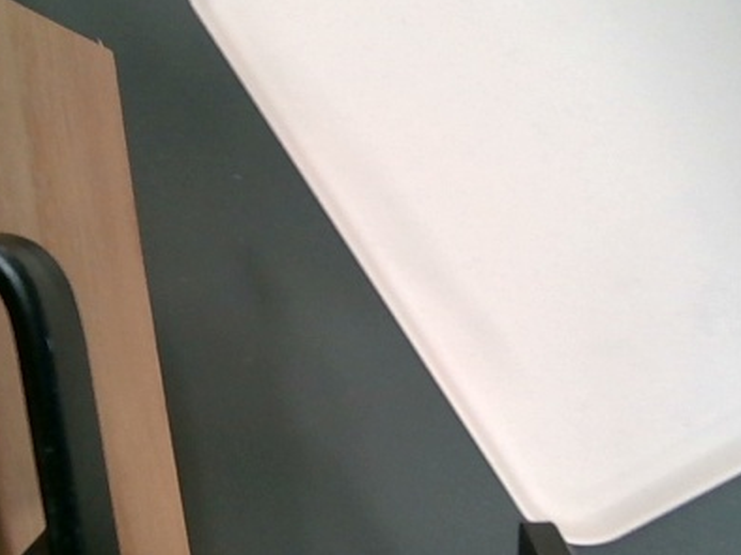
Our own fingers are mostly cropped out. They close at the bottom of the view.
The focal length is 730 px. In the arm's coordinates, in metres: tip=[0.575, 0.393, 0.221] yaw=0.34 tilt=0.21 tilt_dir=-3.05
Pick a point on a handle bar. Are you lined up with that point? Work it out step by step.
Handle bar: pixel (51, 399)
Going straight down, the gripper lands at: (418, 351)
Gap right in the image ≈ -0.036 m
Gap up in the image ≈ 0.036 m (measured in the arm's xy plane; from this camera angle, the point appears below the landing spot)
Image right, in the arm's axes = (cos(yaw), sin(yaw)) = (cos(0.34), sin(0.34)) = (0.943, 0.333)
Image up, in the arm's axes = (-sin(yaw), cos(yaw)) = (-0.333, 0.943)
Move = gap right · image right + gap up · image up = -0.036 · (0.943, 0.333) + 0.036 · (-0.333, 0.943) = (-0.046, 0.022) m
New position = tip + move = (0.575, 0.393) + (-0.046, 0.022) = (0.529, 0.415) m
Distance to move = √((-0.046)² + 0.022²) = 0.051 m
Lined up (within 0.02 m)? 0.051 ≥ 0.02, so no
